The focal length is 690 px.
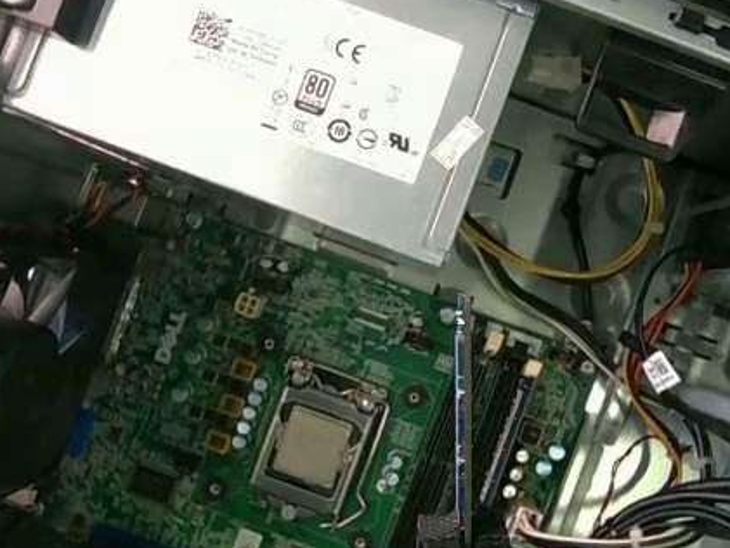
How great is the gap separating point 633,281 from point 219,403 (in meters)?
0.212

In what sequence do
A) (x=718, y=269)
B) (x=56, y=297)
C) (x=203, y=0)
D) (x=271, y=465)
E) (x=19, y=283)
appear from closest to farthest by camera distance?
1. (x=203, y=0)
2. (x=19, y=283)
3. (x=56, y=297)
4. (x=718, y=269)
5. (x=271, y=465)

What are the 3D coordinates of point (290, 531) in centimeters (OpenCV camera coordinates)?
(-3.5, 12.4, 33.5)

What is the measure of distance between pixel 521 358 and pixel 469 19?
175mm

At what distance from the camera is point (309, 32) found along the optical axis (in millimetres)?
197

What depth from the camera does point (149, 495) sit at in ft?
1.111

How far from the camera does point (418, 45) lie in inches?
7.64

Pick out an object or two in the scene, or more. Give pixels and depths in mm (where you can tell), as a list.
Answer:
- processor socket (309,450): 330 mm
- ram (462,397)

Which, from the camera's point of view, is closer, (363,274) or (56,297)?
(56,297)

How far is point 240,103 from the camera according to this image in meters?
0.198

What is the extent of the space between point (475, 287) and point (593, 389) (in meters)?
0.078

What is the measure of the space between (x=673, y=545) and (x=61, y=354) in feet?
0.803

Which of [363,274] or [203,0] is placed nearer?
[203,0]

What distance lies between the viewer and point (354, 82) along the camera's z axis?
0.641ft

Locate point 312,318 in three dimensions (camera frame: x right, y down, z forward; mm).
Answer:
(-25, 21, 338)

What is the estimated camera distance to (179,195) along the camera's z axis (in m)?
0.349

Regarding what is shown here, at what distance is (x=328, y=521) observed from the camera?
1.091 ft

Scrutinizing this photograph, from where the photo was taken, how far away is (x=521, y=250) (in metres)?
0.339
